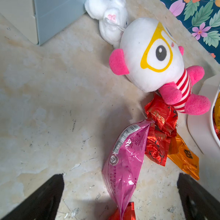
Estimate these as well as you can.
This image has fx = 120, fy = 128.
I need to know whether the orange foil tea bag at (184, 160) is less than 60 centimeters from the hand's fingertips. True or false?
true
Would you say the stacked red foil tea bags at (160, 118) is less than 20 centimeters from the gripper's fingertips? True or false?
true
